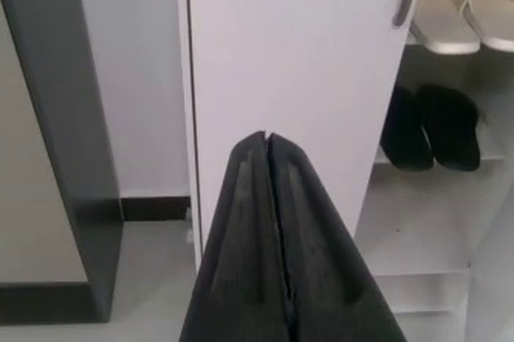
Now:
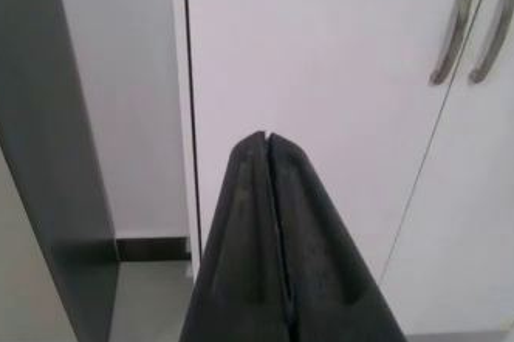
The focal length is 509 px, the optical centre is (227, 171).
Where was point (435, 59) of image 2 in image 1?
[395, 4]
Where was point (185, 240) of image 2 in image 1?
[185, 204]
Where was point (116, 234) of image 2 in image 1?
[121, 193]
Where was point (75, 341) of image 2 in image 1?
[85, 279]
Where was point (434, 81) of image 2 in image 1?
[395, 23]
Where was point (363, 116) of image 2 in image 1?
[336, 57]
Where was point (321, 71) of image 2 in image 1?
[299, 14]
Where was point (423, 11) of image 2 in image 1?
out of view
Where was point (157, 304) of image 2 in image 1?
[158, 257]
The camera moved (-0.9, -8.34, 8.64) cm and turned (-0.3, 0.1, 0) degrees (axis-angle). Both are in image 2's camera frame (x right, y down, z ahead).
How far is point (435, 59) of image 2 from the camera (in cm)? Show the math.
Match in image 1: (395, 4)
Lens distortion: small
With the camera's turn undone = (395, 4) rotated by (0.3, -0.1, 0) degrees = (394, 1)
Shift in y = 1 - 59 = -58 px
Pixels from centre = 1 - 171 = -170 px
Depth = (focal length · move down - pixels from centre · move ahead) / shift = (509 · (-8.34) - (-170) · 8.64) / (-58) = (-4245.06 - (-1468.8)) / (-58) = -2776.26 / (-58) = 47.9 cm
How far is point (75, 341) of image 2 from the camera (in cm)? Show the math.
Match in image 1: (85, 279)
Lens distortion: small
With the camera's turn undone = (85, 279) rotated by (0.3, -0.1, 0) degrees = (84, 276)
Shift in y = 276 - 341 = -65 px
Pixels from centre = 276 - 171 = 105 px
Depth = (focal length · move down - pixels from centre · move ahead) / shift = (509 · (-8.34) - 105 · 8.64) / (-65) = (-4245.06 - 907.2) / (-65) = -5152.26 / (-65) = 79.3 cm
